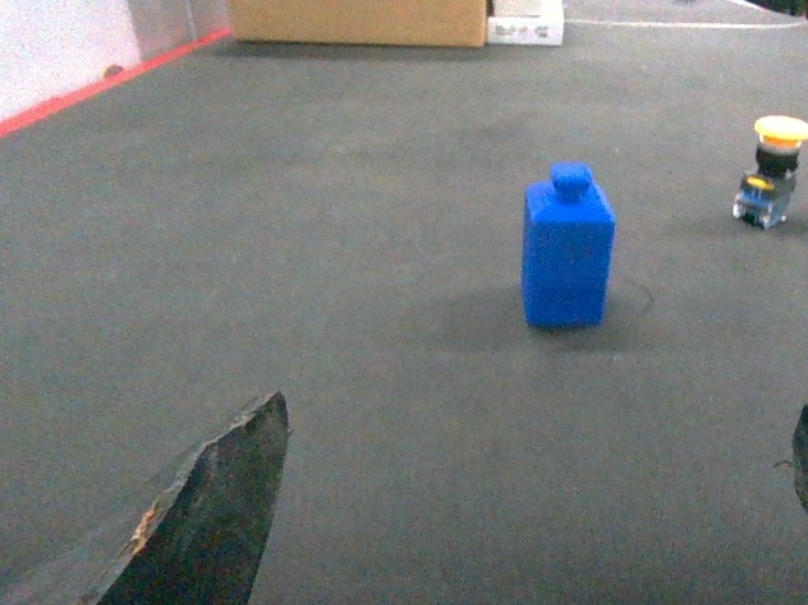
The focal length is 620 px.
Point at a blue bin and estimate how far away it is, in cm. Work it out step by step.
Position in the image: (569, 218)
Opposite edges: (566, 325), (571, 163)
Size in pixels = sqrt((571 - 566)^2 + (325 - 163)^2) = 162 px
True size: about 9.6 cm
Depth = focal length * true size / size in pixels = 620 * 9.6 / 162 = 36.7 cm
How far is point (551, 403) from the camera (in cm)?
31.8
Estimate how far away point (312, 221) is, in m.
0.490
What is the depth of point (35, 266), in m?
0.425
